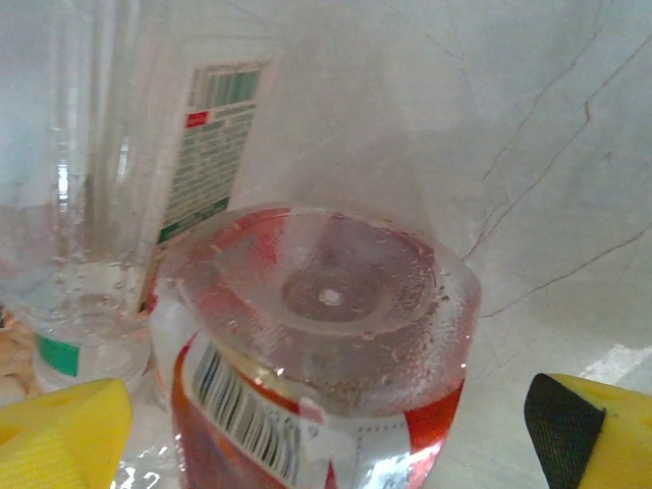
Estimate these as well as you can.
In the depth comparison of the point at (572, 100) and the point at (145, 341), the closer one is the point at (572, 100).
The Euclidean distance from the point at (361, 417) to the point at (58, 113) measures 7.6 cm.
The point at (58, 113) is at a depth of 7.4 cm.
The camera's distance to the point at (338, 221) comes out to 10.3 cm.
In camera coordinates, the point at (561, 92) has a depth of 8.4 cm.
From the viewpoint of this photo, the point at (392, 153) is 10.5 cm away.
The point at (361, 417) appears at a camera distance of 5.8 cm.
